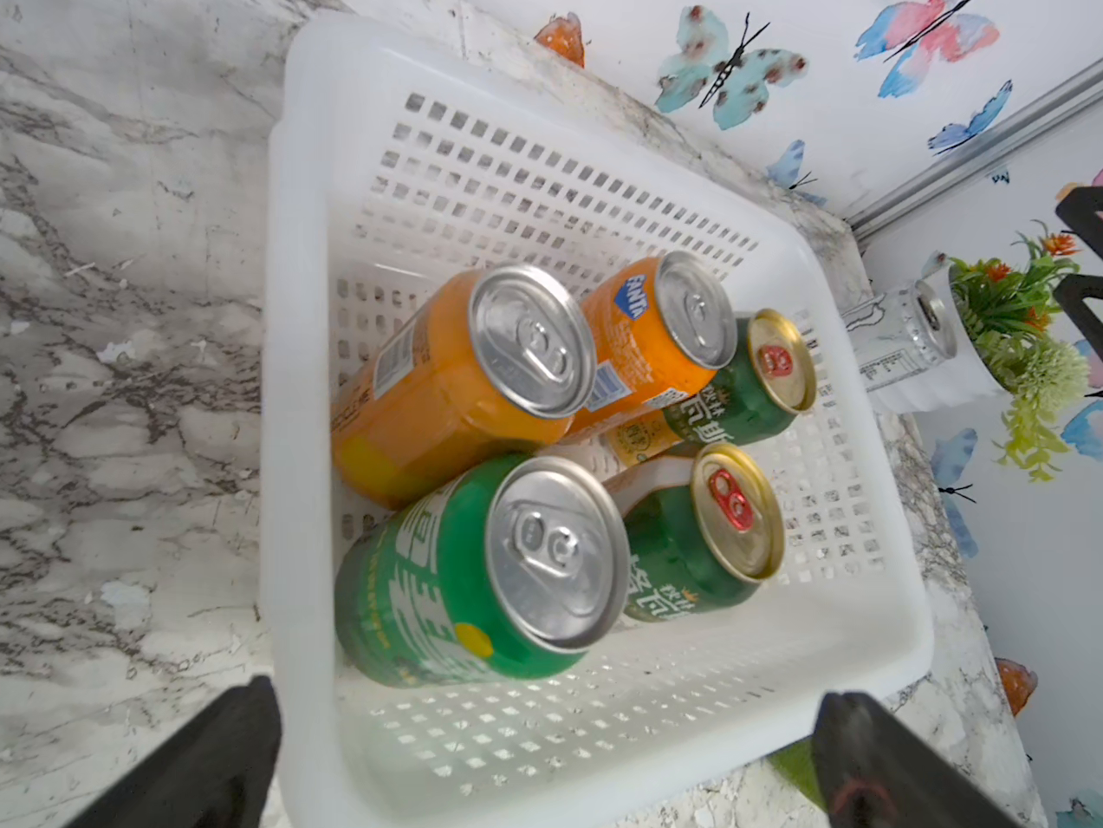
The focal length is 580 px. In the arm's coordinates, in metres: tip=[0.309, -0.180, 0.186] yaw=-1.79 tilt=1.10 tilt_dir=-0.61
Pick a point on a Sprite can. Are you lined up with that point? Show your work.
Sprite can: pixel (481, 587)
Going straight down, the gripper lands at: (270, 724)
Offset right in the image: about 0.018 m
Offset up in the image: about 0.030 m
Image right, in the arm's axes = (cos(yaw), sin(yaw)) = (cos(-1.79), sin(-1.79)) = (-0.217, -0.976)
Image up, in the arm's axes = (-sin(yaw), cos(yaw)) = (0.976, -0.217)
Move = offset right * image right + offset up * image up = 0.018 * (-0.217, -0.976) + 0.030 * (0.976, -0.217) = (0.025, -0.024) m
Target = tip + move = (0.309, -0.180) + (0.025, -0.024) = (0.334, -0.204) m
Length of the move = sqrt(0.025^2 + (-0.024)^2) = 0.035 m
Lined up (within 0.02 m)? 0.035 >= 0.02, so no
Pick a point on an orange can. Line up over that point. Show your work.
Orange can: pixel (660, 313)
Going straight down, the gripper lands at: (270, 724)
Offset right in the image: about 0.095 m
Offset up in the image: about 0.142 m
Image right, in the arm's axes = (cos(yaw), sin(yaw)) = (cos(-1.79), sin(-1.79)) = (-0.217, -0.976)
Image up, in the arm's axes = (-sin(yaw), cos(yaw)) = (0.976, -0.217)
Move = offset right * image right + offset up * image up = 0.095 * (-0.217, -0.976) + 0.142 * (0.976, -0.217) = (0.118, -0.124) m
Target = tip + move = (0.309, -0.180) + (0.118, -0.124) = (0.427, -0.304) m
Length of the move = sqrt(0.118^2 + (-0.124)^2) = 0.171 m
Lined up to begin with (within 0.02 m)? 0.171 >= 0.02, so no
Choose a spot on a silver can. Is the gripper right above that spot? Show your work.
Silver can: pixel (903, 338)
Going straight down, the gripper lands at: (270, 724)
Offset right in the image: about 0.308 m
Offset up in the image: about 0.203 m
Image right, in the arm's axes = (cos(yaw), sin(yaw)) = (cos(-1.79), sin(-1.79)) = (-0.217, -0.976)
Image up, in the arm's axes = (-sin(yaw), cos(yaw)) = (0.976, -0.217)
Move = offset right * image right + offset up * image up = 0.308 * (-0.217, -0.976) + 0.203 * (0.976, -0.217) = (0.131, -0.345) m
Target = tip + move = (0.309, -0.180) + (0.131, -0.345) = (0.440, -0.525) m
Length of the move = sqrt(0.131^2 + (-0.345)^2) = 0.369 m
Lined up (within 0.02 m)? 0.369 >= 0.02, so no
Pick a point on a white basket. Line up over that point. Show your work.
White basket: pixel (435, 172)
Going straight down, the gripper lands at: (270, 724)
Offset right in the image: about 0.011 m
Offset up in the image: about 0.213 m
Image right, in the arm's axes = (cos(yaw), sin(yaw)) = (cos(-1.79), sin(-1.79)) = (-0.217, -0.976)
Image up, in the arm's axes = (-sin(yaw), cos(yaw)) = (0.976, -0.217)
Move = offset right * image right + offset up * image up = 0.011 * (-0.217, -0.976) + 0.213 * (0.976, -0.217) = (0.206, -0.057) m
Target = tip + move = (0.309, -0.180) + (0.206, -0.057) = (0.515, -0.237) m
Length of the move = sqrt(0.206^2 + (-0.057)^2) = 0.214 m
Lined up to begin with (within 0.02 m)? 0.214 >= 0.02, so no
